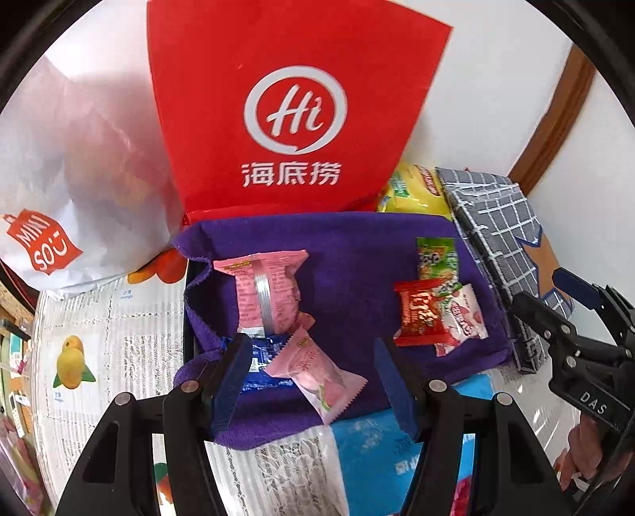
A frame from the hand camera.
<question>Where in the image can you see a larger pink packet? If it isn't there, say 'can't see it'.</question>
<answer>(266, 294)</answer>
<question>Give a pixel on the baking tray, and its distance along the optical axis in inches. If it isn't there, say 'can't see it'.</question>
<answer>can't see it</answer>
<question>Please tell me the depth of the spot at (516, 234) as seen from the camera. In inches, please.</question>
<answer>13.0 inches.</answer>
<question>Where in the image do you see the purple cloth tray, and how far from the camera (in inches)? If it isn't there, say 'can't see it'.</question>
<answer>(357, 238), 11.5 inches</answer>
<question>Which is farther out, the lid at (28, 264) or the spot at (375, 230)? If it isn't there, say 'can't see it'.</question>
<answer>can't see it</answer>
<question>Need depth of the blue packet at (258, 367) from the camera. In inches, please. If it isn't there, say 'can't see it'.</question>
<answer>7.2 inches.</answer>
